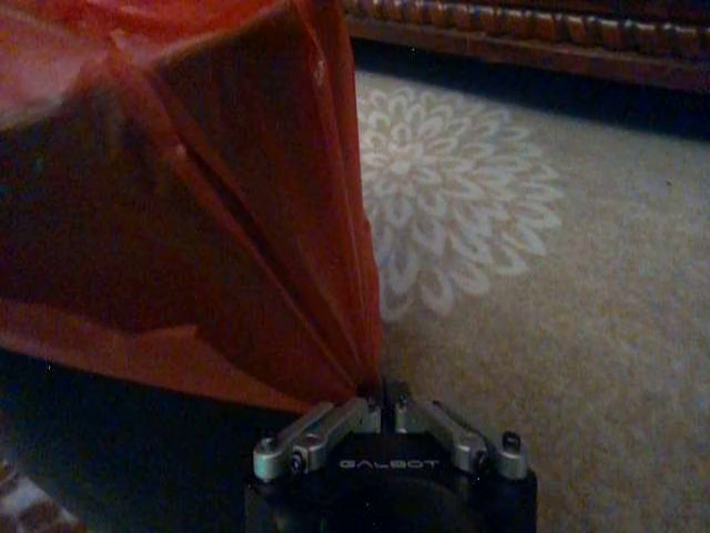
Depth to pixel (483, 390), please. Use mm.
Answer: 332
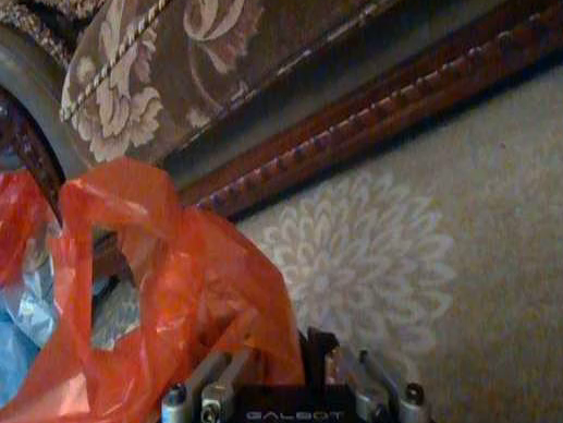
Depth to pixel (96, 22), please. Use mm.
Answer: 600
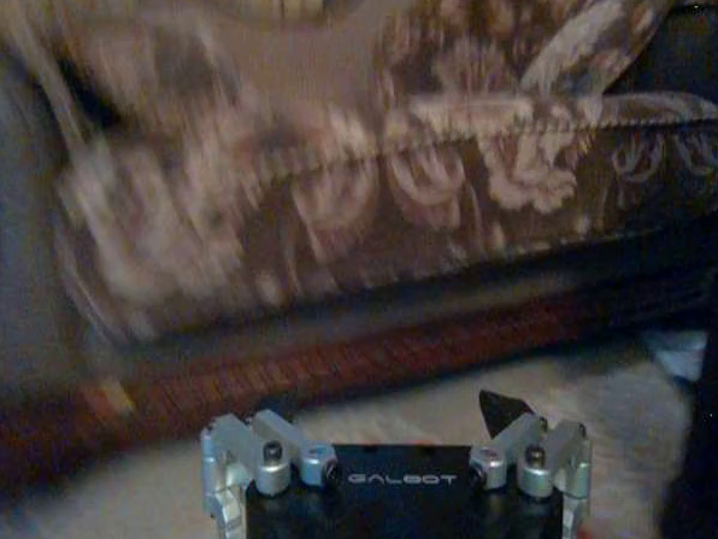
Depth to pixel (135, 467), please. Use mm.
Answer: 765
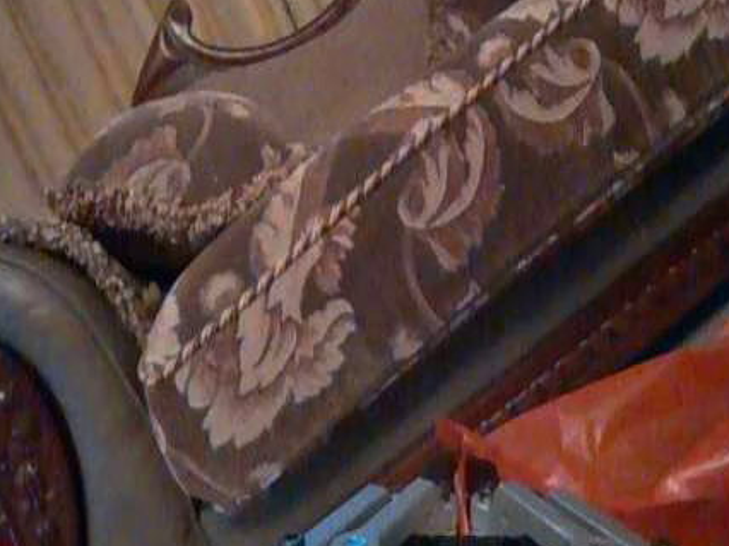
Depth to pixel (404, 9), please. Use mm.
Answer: 1534
